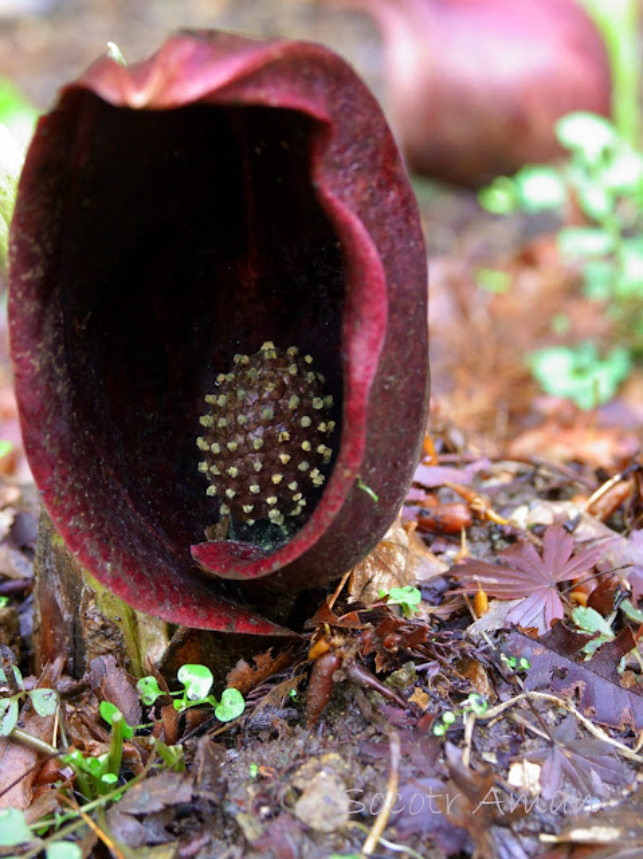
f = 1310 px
In this image, the depth of the green sprout at [195, 693] is roughly 28.7 cm.
The twig at [388, 796] lies at roughly 26.1 cm from the camera.
As the crow flies, the green sprout at [195, 693] to the twig at [388, 796] is 5.1 cm.
From the viewpoint of this photo, the reddish leaf on ground at [530, 576] is 31.7 cm away.
The segment joining the spot at [293, 436] and the reddish leaf on ground at [530, 576] has a length of 7.4 cm.
